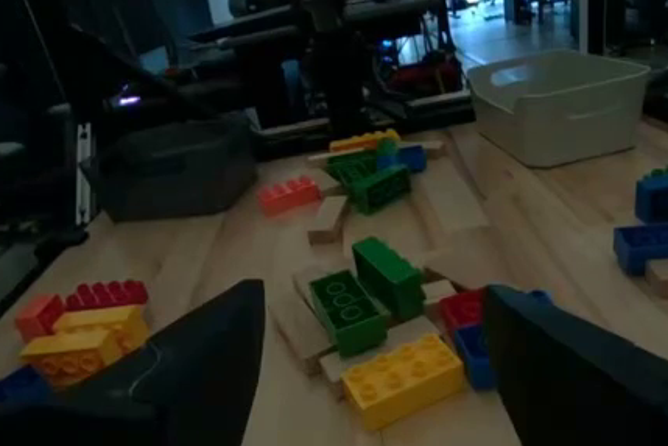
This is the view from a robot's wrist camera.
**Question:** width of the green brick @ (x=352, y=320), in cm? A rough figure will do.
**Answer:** 3 cm

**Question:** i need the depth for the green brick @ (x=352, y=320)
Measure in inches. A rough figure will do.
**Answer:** 12 in

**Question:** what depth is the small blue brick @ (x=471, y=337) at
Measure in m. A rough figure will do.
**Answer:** 0.30 m

